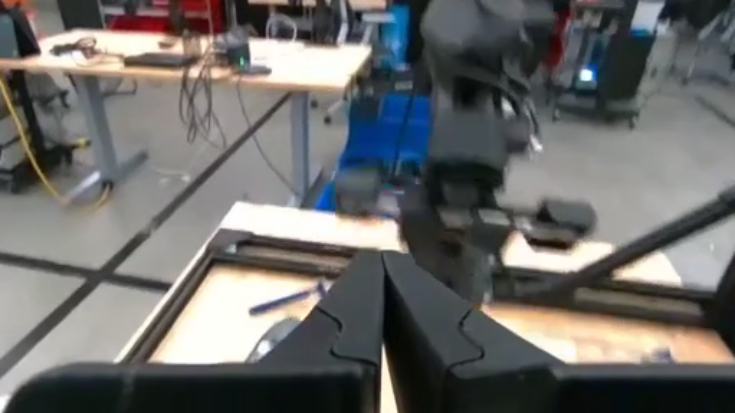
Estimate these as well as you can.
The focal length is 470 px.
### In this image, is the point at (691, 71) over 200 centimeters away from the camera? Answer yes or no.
Yes

